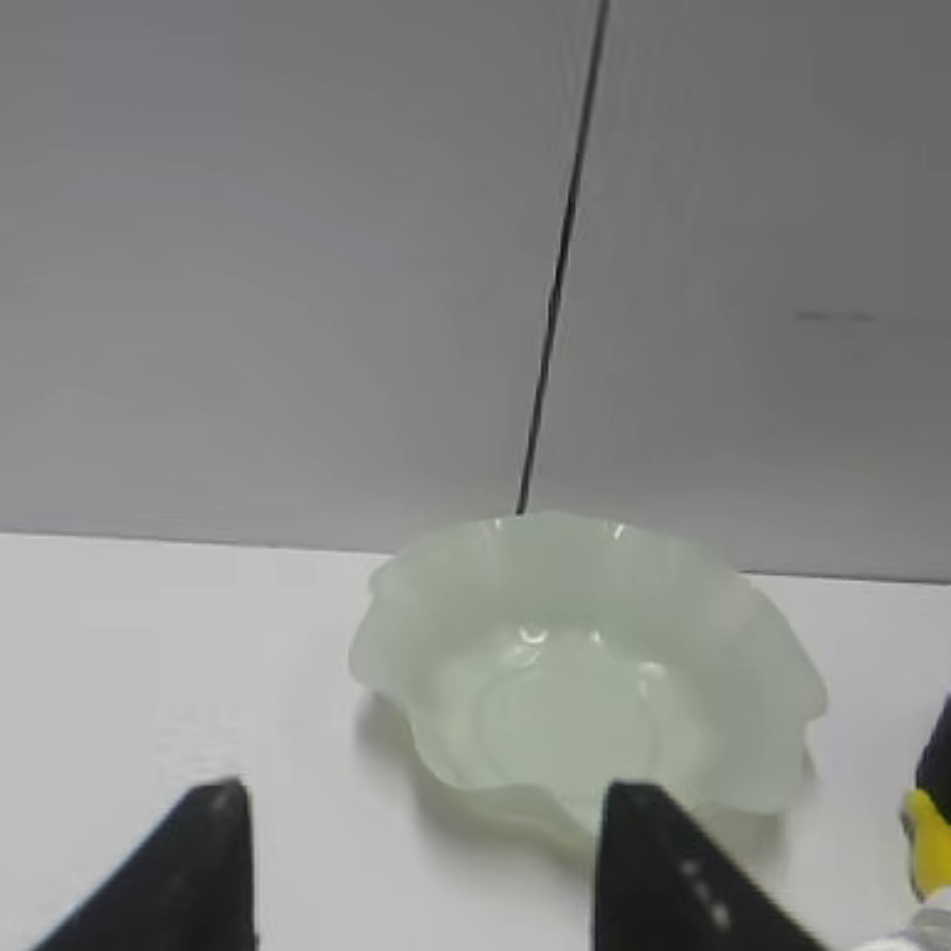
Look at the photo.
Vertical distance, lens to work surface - 41.3 centimeters
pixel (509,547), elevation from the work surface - 4.9 centimeters
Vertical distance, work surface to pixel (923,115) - 26.6 centimeters
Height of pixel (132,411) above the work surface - 8.8 centimeters
